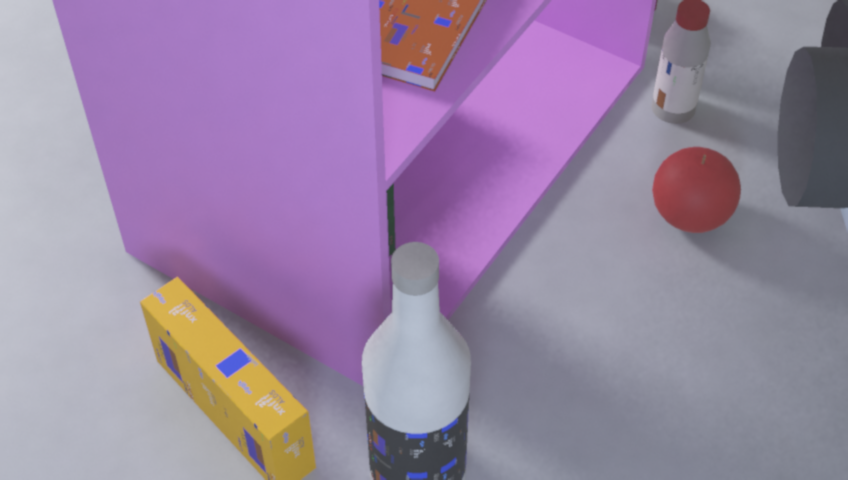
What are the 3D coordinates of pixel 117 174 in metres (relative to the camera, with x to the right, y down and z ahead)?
(-0.258, -0.055, 1.127)

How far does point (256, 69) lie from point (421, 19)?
16.0cm

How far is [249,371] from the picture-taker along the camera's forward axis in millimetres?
1042

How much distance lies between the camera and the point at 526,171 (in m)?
1.27

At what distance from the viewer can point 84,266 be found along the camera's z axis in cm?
121.9

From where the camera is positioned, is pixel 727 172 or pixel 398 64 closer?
pixel 398 64

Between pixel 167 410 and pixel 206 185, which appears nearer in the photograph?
pixel 206 185

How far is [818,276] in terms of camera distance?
3.969 feet

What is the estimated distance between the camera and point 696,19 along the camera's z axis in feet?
4.03

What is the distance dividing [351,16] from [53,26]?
712 mm

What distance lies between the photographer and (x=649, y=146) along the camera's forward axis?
130.7 cm

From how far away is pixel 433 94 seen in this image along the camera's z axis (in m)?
0.97

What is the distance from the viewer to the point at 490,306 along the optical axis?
1190 mm

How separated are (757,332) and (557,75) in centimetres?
34.4

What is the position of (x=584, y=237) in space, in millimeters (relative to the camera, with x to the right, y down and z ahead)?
(148, -2, 1238)

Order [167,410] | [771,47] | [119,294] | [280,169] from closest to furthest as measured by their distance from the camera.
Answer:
[280,169] → [167,410] → [119,294] → [771,47]

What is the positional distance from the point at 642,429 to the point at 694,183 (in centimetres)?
22.8
